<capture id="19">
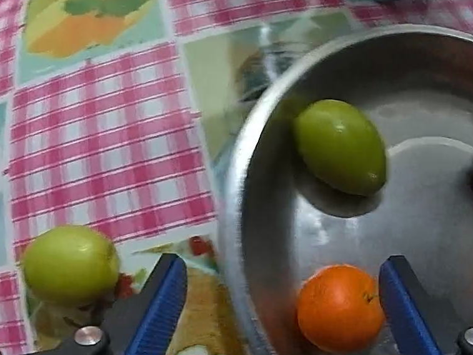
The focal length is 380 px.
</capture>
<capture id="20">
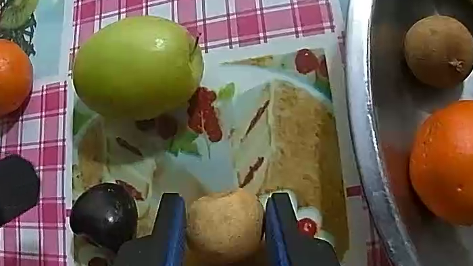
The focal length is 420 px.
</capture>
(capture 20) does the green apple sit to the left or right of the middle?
left
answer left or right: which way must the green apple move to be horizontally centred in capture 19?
right
